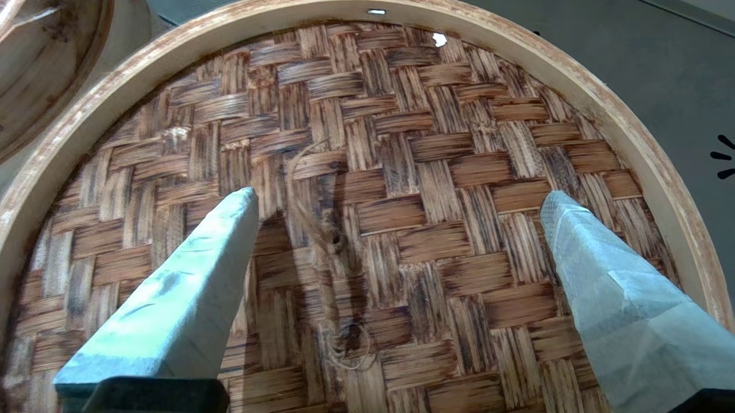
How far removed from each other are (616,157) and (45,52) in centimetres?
30.8

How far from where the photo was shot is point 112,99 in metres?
0.152

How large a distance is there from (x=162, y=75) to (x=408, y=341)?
0.149 metres

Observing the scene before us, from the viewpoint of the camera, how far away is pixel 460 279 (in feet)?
0.414

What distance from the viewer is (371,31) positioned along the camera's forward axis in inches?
6.51

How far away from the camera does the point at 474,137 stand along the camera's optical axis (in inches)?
5.71

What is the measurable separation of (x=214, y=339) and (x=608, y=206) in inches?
5.43

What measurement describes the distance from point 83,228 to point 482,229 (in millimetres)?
150

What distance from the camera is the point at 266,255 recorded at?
132mm

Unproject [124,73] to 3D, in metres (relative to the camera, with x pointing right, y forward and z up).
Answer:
(-0.103, 0.154, 0.056)

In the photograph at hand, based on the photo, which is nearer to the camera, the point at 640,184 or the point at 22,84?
the point at 640,184

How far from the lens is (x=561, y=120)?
0.149 meters

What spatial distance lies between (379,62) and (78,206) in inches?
5.29

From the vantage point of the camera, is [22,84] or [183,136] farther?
[22,84]

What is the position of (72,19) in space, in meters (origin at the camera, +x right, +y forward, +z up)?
(-0.192, 0.237, 0.122)

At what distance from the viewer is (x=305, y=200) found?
138 mm

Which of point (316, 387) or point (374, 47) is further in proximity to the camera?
point (374, 47)

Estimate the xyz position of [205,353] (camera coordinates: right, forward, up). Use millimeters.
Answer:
(-36, 81, -32)

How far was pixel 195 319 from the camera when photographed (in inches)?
3.05

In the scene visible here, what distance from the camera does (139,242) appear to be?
0.137m

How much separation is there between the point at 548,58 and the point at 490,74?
0.023 meters
